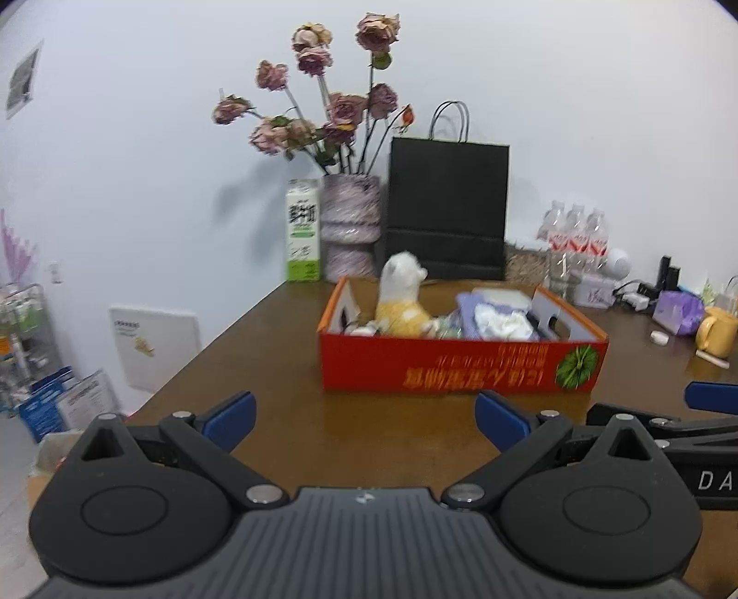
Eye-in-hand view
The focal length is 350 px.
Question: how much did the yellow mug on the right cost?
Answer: the photo doesn't show what the mug cost, so i can't tell.

Question: Measure the straight-line distance from point x=351, y=190 to the point at pixel x=501, y=318.
Answer: 434 mm.

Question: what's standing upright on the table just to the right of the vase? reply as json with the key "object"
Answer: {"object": "black bag with handles"}

Question: Range to the black paper bag at pixel x=448, y=212?
Answer: 686 mm.

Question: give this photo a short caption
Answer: robot gripper facing a cluttered brown table

Question: Need the camera-distance difference: the point at pixel x=501, y=318 minus the red cardboard box at pixel x=461, y=364.
Answer: 51 mm.

